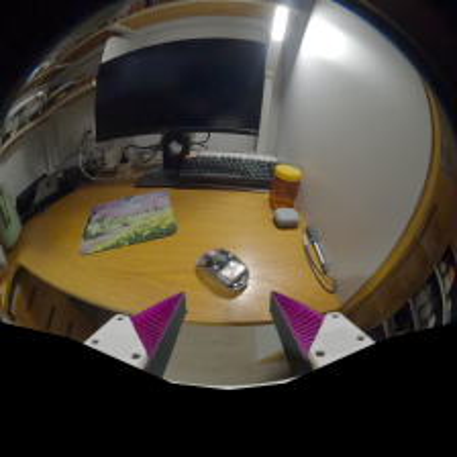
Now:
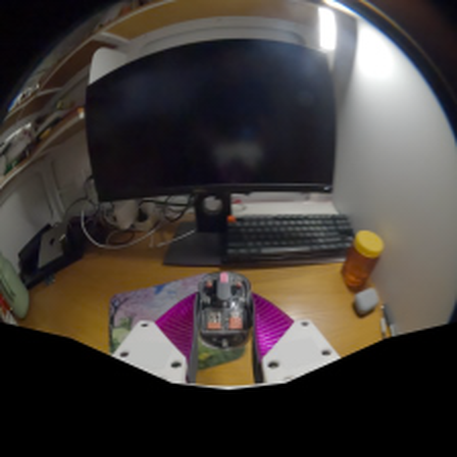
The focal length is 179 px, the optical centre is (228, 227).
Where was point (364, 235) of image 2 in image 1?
[284, 167]
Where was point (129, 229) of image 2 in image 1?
[113, 170]
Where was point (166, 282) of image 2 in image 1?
[133, 195]
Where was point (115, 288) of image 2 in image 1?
[96, 203]
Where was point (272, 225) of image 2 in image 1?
[215, 161]
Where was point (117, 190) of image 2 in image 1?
[111, 132]
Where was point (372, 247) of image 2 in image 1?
[289, 173]
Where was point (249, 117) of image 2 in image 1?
[200, 86]
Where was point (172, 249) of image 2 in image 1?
[142, 178]
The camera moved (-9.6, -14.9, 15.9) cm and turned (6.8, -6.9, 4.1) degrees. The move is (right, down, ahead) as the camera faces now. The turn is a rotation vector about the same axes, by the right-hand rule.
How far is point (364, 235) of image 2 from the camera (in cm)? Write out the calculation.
In image 1: (284, 167)
Lens distortion: too large to triangulate
Depth ≈ 30.8 cm
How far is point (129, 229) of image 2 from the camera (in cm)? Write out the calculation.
In image 1: (113, 170)
Lens distortion: too large to triangulate
Depth ≈ 57.7 cm
